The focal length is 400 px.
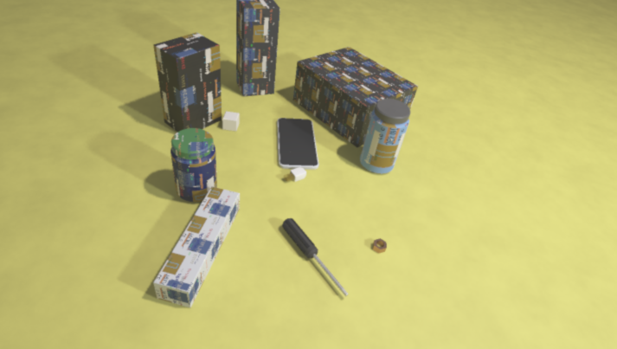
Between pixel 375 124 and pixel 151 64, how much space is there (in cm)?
58.3

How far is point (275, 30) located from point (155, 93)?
0.294 m

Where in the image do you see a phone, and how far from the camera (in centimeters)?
(297, 144), 77.4 centimeters

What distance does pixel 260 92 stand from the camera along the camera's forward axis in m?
0.899

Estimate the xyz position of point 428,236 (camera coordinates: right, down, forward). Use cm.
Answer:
(19.6, 10.1, 64.9)

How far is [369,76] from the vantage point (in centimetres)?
82.6

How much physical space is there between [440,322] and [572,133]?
672mm

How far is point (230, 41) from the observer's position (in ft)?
3.581

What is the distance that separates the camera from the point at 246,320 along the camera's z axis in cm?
50.9

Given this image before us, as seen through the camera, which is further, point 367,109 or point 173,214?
point 367,109

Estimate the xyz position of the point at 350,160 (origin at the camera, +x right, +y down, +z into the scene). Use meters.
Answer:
(0.080, -0.027, 0.769)

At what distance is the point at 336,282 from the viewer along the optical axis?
0.550m

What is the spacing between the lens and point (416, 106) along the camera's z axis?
37.34 inches

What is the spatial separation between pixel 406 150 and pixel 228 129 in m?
0.364

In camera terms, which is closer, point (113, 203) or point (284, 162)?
point (113, 203)

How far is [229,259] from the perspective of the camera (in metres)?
0.573

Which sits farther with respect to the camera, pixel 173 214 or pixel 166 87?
pixel 166 87

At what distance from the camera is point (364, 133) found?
31.02 inches

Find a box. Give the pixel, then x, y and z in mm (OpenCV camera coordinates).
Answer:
(189, 81), at (-209, -163, 698)
